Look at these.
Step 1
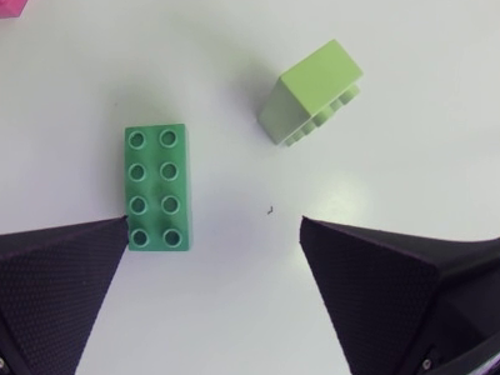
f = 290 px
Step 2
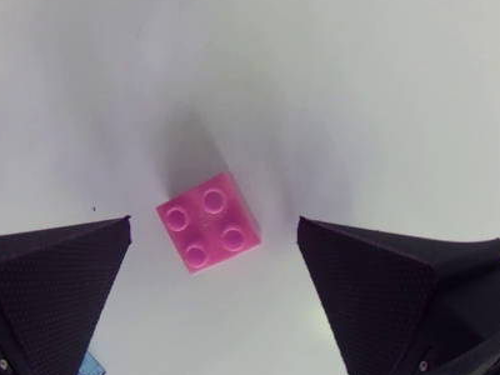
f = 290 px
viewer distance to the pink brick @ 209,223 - 108 mm.
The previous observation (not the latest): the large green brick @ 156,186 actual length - 61 mm.
